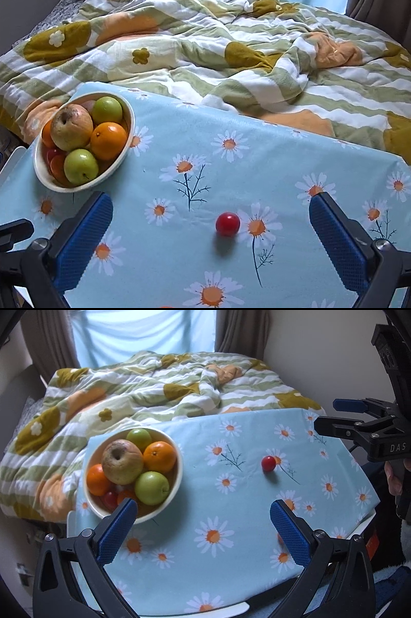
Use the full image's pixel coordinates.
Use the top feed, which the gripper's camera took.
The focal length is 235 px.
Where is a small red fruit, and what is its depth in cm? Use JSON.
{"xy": [227, 223], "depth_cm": 25.2}
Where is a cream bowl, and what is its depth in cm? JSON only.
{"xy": [126, 145], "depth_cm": 31.9}
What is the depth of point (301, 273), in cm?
22.8
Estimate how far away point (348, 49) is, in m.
0.72
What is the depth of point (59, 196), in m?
0.31
